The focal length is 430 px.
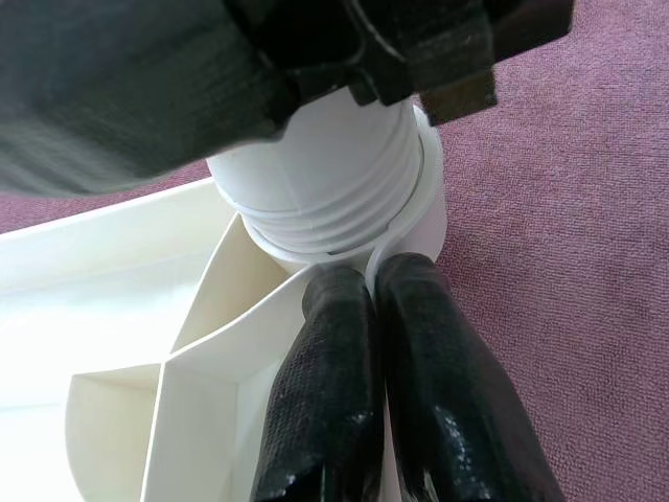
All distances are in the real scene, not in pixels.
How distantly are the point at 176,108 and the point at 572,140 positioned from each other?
0.18 metres

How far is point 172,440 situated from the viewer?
0.12 metres

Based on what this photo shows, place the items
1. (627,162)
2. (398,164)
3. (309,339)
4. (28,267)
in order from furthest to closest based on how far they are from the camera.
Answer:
(28,267) → (627,162) → (398,164) → (309,339)

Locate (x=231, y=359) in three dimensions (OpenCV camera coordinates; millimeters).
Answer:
(-33, 32, 128)

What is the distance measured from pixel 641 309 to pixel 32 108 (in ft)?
0.57

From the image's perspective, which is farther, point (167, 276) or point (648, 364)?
point (167, 276)

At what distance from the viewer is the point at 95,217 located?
177 mm

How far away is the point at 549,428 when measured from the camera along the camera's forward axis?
0.454ft

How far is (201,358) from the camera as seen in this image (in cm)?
12.3

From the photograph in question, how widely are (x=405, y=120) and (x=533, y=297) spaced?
10.4cm

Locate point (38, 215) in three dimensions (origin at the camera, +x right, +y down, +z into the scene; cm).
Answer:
(-19.6, -2.4, 27.1)

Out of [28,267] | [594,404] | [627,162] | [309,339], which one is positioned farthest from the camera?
[28,267]

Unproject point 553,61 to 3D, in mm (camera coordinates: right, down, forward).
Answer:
(106, -96, 209)

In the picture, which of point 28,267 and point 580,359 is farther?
point 28,267

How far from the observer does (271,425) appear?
5.9 centimetres

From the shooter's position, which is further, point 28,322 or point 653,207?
point 28,322

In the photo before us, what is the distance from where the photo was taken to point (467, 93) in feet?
0.21

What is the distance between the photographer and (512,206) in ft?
0.59

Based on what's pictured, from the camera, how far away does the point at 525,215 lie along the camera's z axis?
0.17m

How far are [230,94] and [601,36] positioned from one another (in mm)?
221

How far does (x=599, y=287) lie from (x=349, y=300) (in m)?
0.12

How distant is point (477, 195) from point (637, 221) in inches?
2.38

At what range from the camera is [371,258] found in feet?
0.30
